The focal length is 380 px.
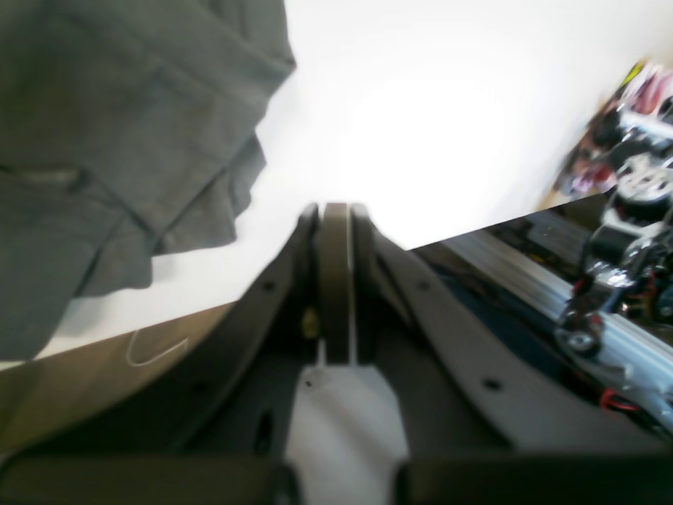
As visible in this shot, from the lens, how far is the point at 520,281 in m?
0.79

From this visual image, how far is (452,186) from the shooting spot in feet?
1.46

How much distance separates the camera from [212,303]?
26.4cm

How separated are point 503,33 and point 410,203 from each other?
0.558 feet

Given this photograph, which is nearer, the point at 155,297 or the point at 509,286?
the point at 155,297

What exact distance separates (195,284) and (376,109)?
0.574ft

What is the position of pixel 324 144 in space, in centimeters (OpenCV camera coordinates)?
(-0.8, -7.3, 26.0)

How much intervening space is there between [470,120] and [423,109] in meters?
0.09

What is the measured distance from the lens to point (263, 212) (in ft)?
0.83

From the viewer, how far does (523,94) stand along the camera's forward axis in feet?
1.40

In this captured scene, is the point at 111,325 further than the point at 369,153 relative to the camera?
No

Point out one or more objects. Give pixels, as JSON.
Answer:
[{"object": "T-shirt", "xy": [30, 139]}]

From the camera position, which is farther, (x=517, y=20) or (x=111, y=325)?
(x=517, y=20)

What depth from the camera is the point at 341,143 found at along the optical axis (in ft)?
0.89

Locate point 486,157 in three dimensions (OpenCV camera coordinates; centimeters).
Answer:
(18.0, -11.4, 45.9)

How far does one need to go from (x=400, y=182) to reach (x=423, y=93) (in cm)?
8.0

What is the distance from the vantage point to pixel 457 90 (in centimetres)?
33.8

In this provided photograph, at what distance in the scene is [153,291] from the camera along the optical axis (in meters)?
0.22
